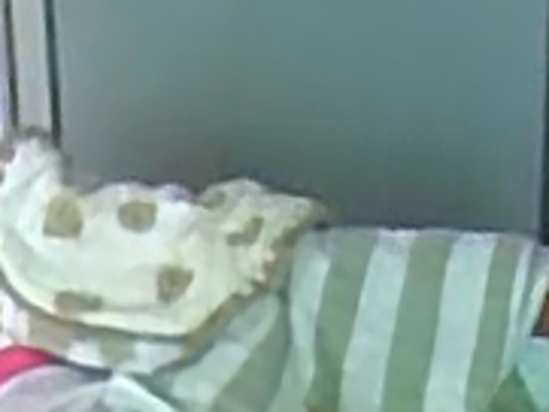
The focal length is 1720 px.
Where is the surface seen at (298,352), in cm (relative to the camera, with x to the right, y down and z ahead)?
(1.3, 7.7, 90.3)

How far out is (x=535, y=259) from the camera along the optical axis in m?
0.906

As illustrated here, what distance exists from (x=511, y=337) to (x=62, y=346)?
23.6cm

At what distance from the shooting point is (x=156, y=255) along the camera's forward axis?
2.957ft

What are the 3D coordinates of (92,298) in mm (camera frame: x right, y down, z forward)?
(-94, 47, 891)

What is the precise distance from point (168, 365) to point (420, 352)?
0.443ft

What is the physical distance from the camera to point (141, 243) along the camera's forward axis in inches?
35.66

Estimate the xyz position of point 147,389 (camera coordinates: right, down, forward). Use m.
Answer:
(-0.065, 0.093, 0.880)

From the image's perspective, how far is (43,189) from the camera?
913mm

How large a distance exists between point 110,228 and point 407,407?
0.184 meters

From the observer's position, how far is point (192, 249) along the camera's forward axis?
899 millimetres

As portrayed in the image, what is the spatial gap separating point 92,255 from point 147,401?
0.086m

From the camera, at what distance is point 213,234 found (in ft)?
2.958

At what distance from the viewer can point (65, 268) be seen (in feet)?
3.002

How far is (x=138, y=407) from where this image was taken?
87.6 cm

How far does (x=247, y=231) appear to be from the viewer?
90.7 cm
